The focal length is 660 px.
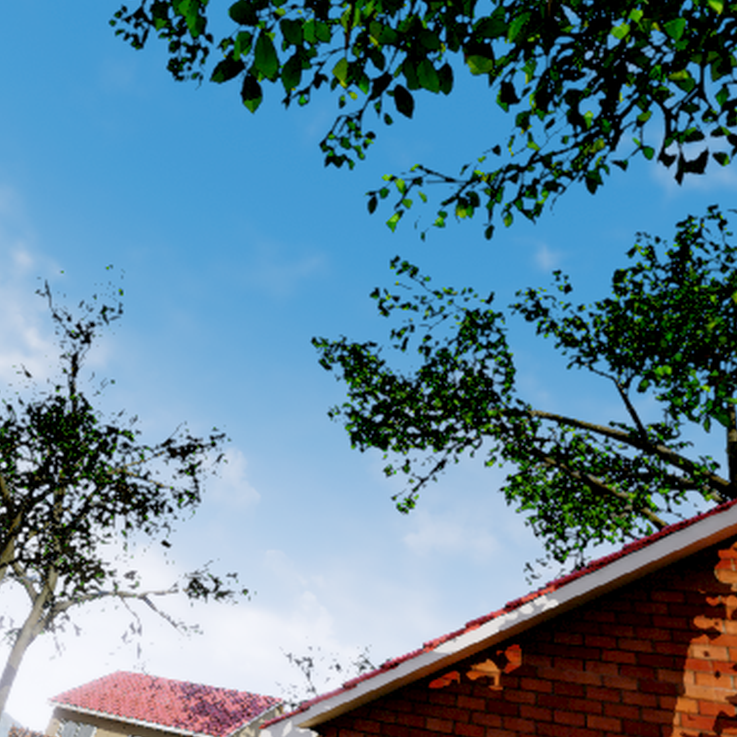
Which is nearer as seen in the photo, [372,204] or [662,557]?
[662,557]

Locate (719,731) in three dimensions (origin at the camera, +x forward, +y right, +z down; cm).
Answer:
(630, 304, 321)

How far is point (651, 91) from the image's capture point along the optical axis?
7.77 metres

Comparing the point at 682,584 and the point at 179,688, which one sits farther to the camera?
the point at 179,688

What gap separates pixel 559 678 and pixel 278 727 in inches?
119

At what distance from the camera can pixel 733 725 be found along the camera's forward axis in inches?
248

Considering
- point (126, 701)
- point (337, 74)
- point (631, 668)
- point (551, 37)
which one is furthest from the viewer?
point (126, 701)

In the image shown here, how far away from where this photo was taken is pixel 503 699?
6978 millimetres

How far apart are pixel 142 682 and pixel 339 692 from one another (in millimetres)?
43327

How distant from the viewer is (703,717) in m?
6.40

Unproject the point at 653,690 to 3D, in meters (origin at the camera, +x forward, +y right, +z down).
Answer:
(6.64, 2.63, 3.03)

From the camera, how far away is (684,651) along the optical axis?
6.76 m

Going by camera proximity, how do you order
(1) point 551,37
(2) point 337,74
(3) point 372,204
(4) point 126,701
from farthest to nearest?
(4) point 126,701 → (3) point 372,204 → (1) point 551,37 → (2) point 337,74

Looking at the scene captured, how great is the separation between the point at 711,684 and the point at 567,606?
1342 mm

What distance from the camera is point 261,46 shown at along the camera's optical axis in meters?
1.88

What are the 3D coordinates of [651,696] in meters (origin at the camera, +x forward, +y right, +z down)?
(6.61, 2.60, 3.08)

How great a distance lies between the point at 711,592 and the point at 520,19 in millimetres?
5683

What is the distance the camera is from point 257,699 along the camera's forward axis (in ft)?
135

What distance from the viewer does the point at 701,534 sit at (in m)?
7.07

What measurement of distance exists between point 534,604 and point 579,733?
1186 mm

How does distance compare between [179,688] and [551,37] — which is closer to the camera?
[551,37]

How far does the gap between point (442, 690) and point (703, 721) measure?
2.38 m

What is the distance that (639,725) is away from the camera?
256 inches
